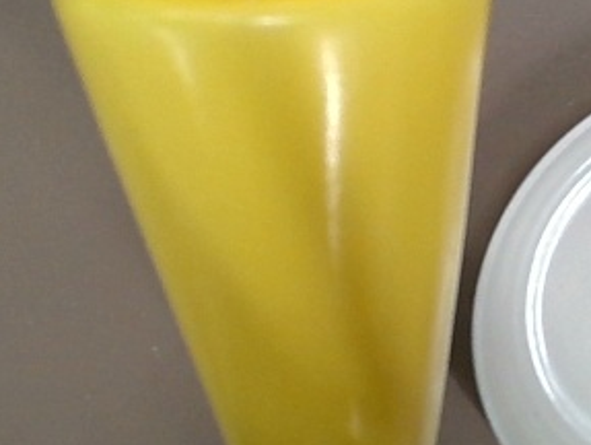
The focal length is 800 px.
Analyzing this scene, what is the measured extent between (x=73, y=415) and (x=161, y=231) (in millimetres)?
291

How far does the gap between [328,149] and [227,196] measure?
1.1 cm

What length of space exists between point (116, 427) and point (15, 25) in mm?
165

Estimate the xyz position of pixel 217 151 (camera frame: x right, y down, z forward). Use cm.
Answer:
(-0.7, -0.6, 7.5)

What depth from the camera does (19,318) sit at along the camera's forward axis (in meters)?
0.345

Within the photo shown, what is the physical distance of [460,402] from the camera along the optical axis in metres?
0.320

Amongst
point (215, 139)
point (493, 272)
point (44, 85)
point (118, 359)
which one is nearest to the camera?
point (215, 139)

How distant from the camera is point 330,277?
0.081 meters

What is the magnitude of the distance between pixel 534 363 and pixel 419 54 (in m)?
0.248

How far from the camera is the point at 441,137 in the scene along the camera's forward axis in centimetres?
8.2

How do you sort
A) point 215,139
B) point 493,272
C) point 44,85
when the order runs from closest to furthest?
point 215,139 → point 493,272 → point 44,85

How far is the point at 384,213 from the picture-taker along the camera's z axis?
0.263ft

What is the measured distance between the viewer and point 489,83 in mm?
285

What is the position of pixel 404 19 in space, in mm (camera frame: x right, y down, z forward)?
(10, -19, 73)

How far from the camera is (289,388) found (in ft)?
0.286

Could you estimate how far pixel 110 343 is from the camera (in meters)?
0.341

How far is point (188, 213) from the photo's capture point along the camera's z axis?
0.079 meters

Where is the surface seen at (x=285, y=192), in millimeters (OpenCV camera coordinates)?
(-1, -3, 76)

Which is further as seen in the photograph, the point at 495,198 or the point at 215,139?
the point at 495,198

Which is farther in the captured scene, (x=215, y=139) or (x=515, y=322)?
(x=515, y=322)

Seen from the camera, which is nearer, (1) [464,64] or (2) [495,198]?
(1) [464,64]

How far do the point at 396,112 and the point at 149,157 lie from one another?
24 mm

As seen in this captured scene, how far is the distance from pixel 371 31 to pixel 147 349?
0.283 metres
